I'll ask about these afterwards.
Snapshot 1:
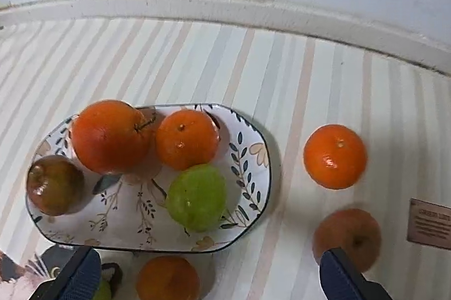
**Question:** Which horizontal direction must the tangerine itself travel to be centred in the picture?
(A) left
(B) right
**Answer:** A

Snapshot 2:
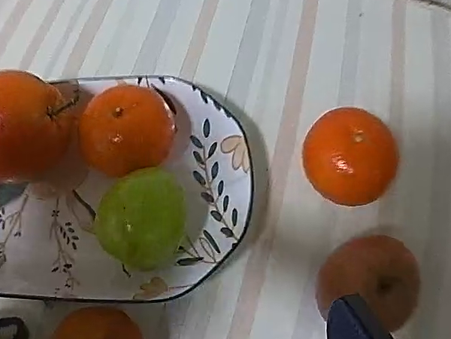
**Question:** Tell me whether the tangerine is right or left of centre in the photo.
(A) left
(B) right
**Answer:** B

